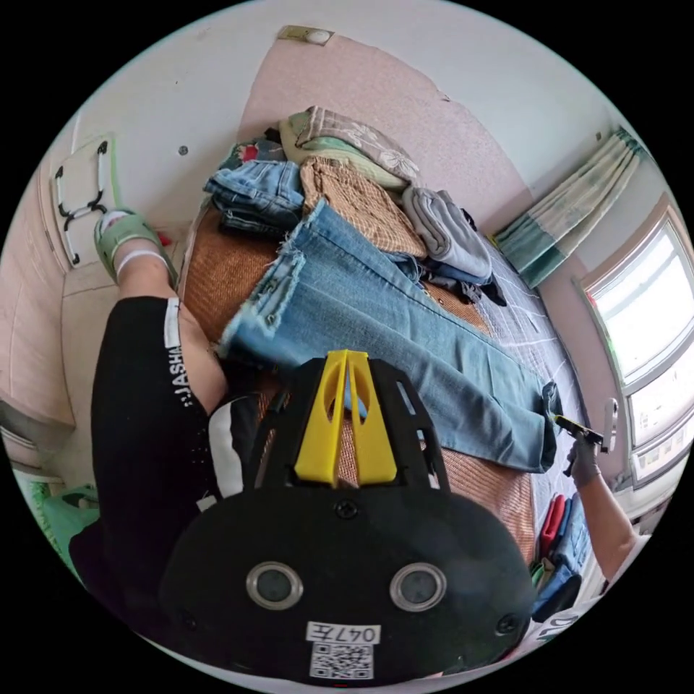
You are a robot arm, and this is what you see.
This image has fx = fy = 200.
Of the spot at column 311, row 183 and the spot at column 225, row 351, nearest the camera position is the spot at column 225, row 351.
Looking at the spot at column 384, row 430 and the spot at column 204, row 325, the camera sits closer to the spot at column 384, row 430.
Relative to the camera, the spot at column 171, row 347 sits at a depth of 16.5cm.
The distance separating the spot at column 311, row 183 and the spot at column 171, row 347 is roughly 46.1cm.
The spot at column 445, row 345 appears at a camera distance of 46.4cm.
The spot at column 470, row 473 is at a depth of 36.3cm.
